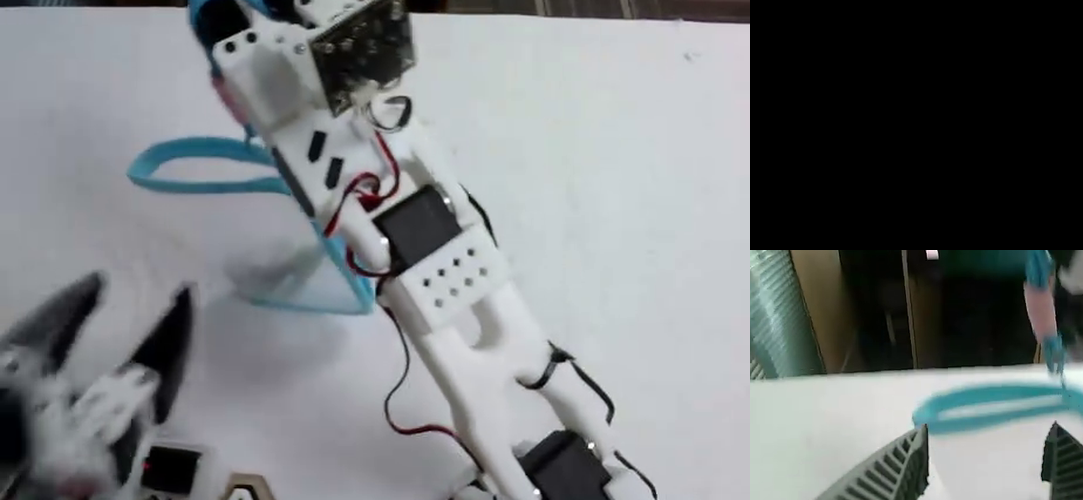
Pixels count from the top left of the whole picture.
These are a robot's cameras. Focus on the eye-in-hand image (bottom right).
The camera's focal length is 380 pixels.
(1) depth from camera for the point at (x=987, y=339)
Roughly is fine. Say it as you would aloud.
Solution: fifty inches
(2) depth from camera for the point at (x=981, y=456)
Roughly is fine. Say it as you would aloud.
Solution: nineteen inches
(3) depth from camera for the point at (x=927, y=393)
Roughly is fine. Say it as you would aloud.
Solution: twenty-five inches
